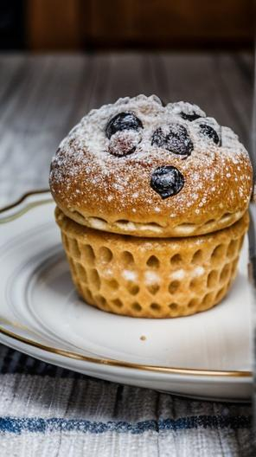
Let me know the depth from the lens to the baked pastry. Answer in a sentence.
Looking through the camera, the baked pastry is about 0.435 m away.

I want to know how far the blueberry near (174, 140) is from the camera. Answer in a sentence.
The distance between the lens and the blueberry near (174, 140) is 0.441 m.

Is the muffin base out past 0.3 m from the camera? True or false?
True.

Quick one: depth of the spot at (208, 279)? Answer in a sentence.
Measured from the camera, the spot at (208, 279) is 0.461 m away.

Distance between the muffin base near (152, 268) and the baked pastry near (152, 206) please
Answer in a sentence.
The actual distance between the muffin base near (152, 268) and the baked pastry near (152, 206) is close to 0.027 m.

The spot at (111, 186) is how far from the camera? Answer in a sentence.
Looking through the camera, the spot at (111, 186) is about 0.439 m away.

